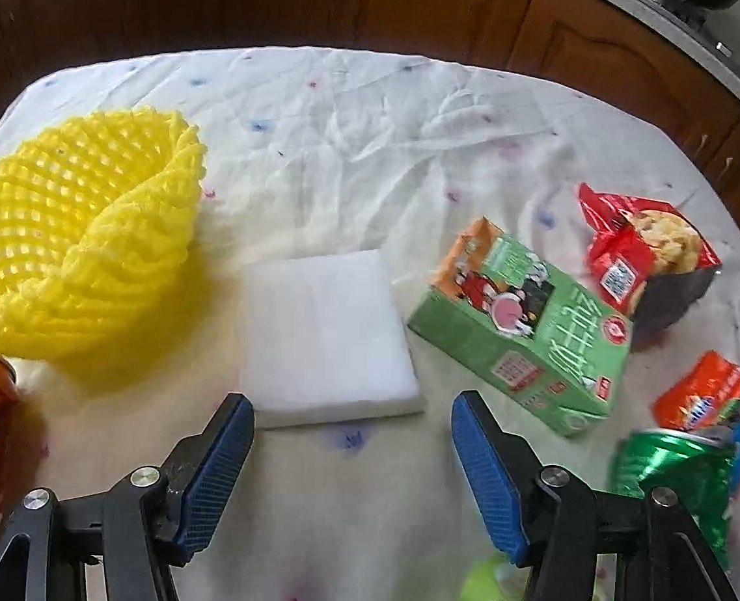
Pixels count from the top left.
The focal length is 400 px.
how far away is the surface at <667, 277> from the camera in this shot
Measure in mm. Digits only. 143
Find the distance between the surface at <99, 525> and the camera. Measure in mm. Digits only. 60
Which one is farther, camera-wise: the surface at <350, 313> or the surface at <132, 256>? surface at <350, 313>
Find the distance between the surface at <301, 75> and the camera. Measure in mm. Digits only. 248
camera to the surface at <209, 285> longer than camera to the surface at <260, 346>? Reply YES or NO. YES
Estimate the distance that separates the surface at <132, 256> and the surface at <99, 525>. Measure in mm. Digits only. 72
